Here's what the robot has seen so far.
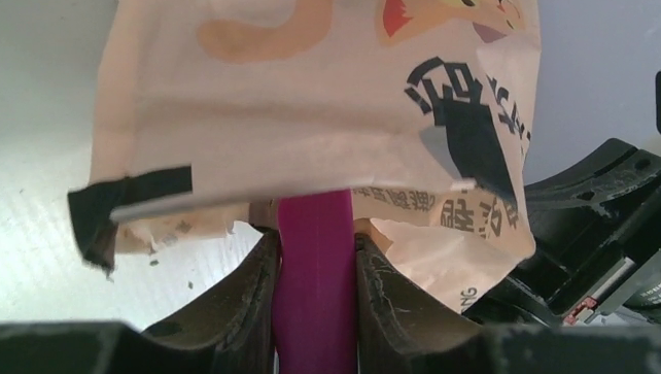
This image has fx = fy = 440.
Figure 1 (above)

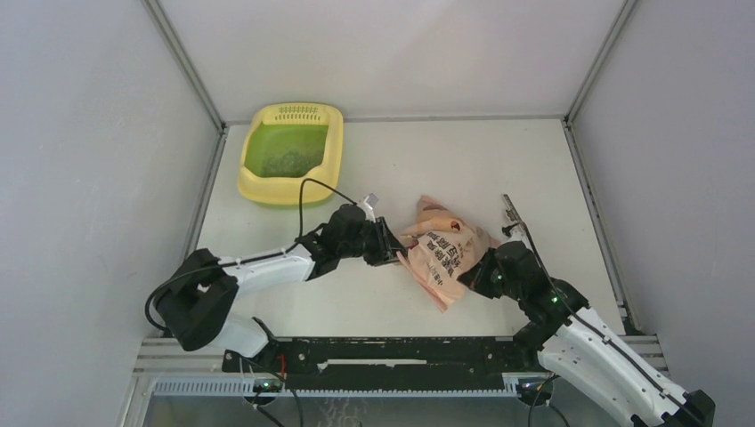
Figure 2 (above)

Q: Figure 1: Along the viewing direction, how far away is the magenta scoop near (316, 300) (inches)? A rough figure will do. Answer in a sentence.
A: From the lens, the magenta scoop near (316, 300) is about 4 inches away.
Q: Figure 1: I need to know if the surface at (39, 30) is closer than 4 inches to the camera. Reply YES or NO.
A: NO
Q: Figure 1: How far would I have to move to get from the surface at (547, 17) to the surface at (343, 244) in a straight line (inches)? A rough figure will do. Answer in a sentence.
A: The estimated distance from the surface at (343, 244) to the surface at (547, 17) is 24 inches.
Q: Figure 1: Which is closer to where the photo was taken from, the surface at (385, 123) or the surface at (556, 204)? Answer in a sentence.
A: Of the surface at (556, 204) and the surface at (385, 123), the one nearer the lens is the surface at (385, 123).
